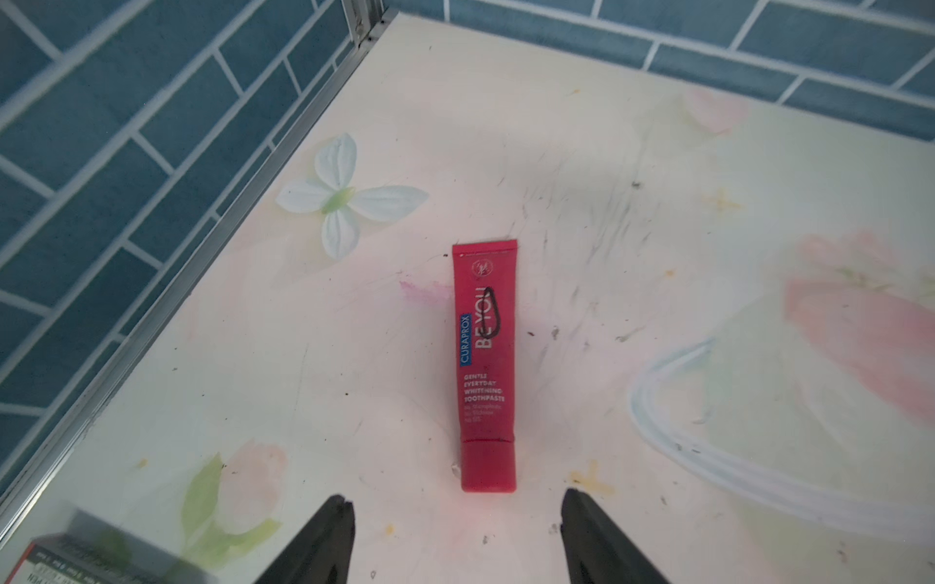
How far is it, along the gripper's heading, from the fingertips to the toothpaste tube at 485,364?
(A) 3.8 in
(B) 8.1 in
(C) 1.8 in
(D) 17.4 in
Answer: (A) 3.8 in
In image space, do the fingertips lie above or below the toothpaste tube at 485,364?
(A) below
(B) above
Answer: (A) below
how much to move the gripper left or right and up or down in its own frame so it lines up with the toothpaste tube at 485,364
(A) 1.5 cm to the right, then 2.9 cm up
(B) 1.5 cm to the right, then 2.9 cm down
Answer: (B) 1.5 cm to the right, then 2.9 cm down
